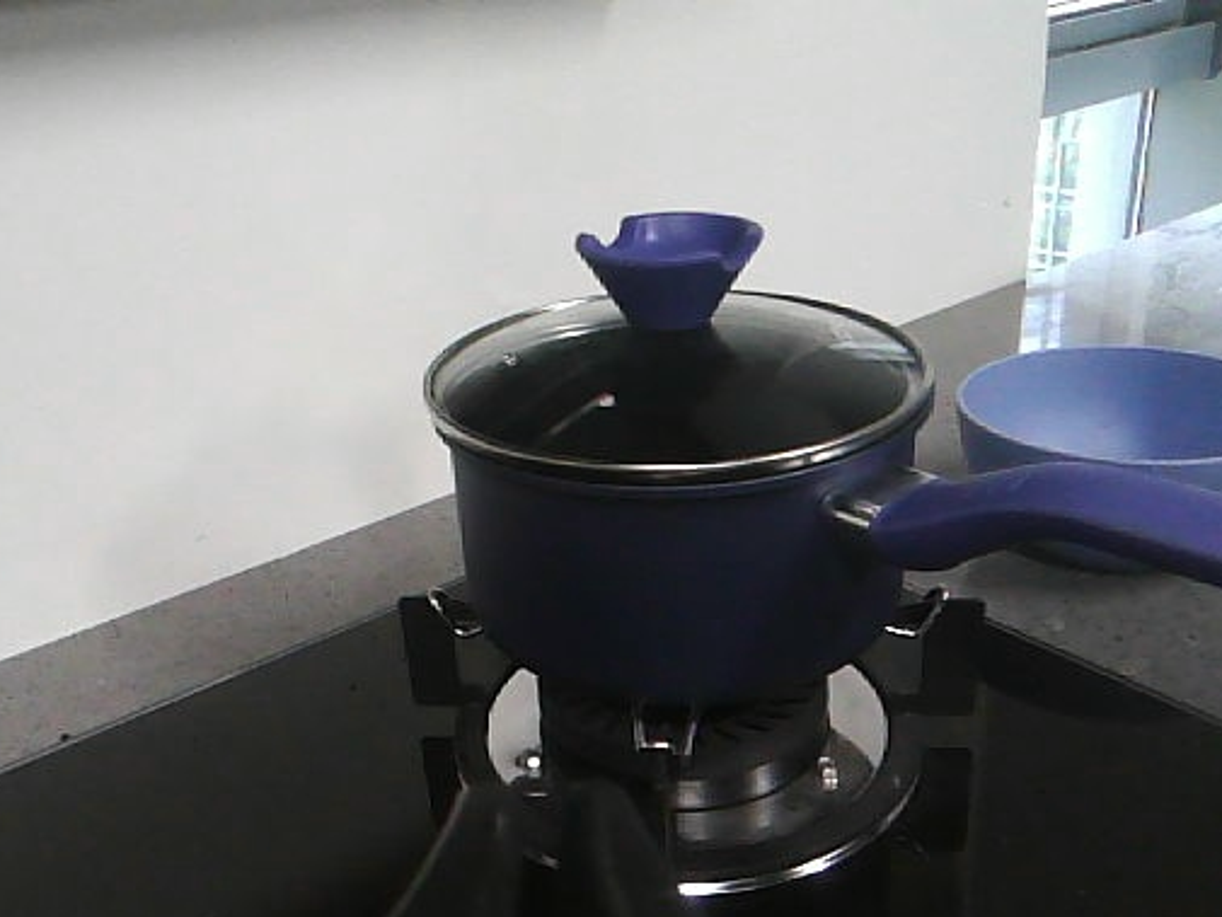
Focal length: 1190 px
Give me the range from the camera to the blue knob at pixel (669, 267). -> 36.2 cm.
How much distance lies between the blue bowl at pixel (1201, 422) and the burner at pixel (787, 787), point to point? -> 32.6 cm.
Estimate the blue knob at pixel (669, 267)'s real width, not how big it looks in the image. -> 4.6 cm.
Which of the blue bowl at pixel (1201, 422) and the burner at pixel (787, 787) is at the greater distance from the camera? -> The blue bowl.
